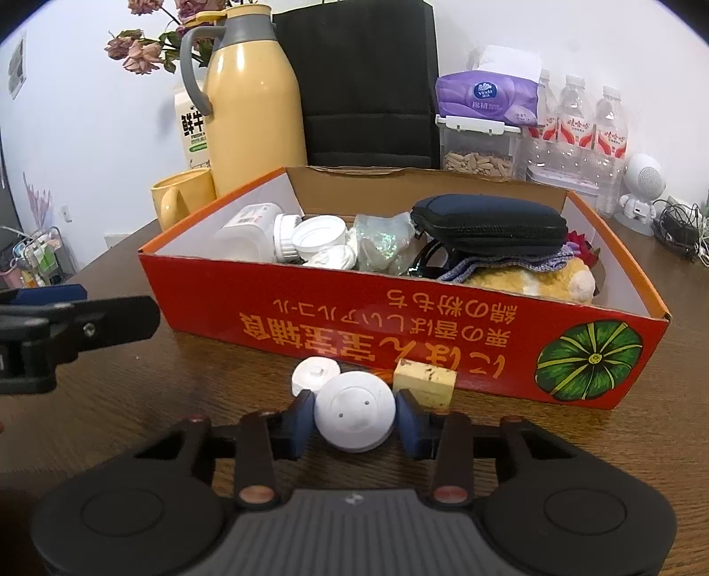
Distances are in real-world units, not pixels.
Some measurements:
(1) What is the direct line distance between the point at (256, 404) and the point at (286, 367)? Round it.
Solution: About 3 centimetres
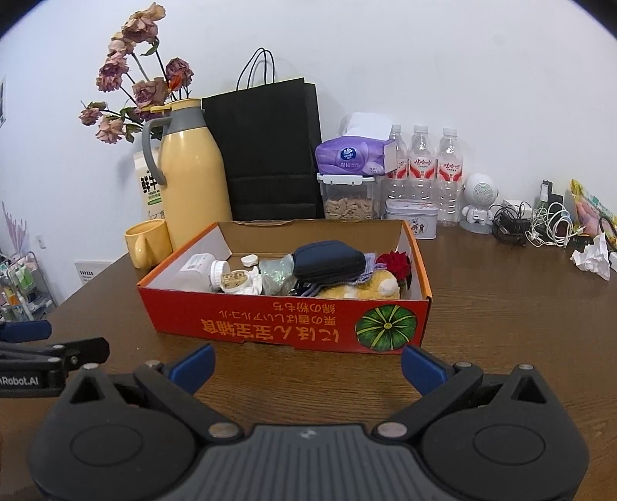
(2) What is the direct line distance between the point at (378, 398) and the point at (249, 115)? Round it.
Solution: About 57 centimetres
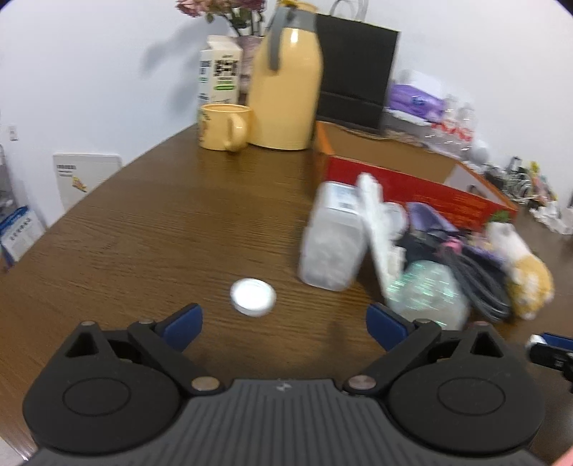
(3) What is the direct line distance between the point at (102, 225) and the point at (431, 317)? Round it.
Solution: About 32 centimetres
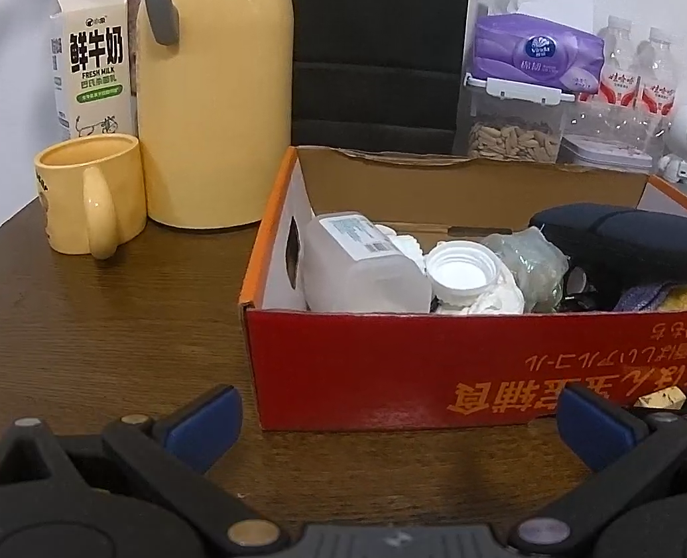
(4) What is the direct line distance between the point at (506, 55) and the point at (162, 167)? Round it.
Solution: About 35 centimetres
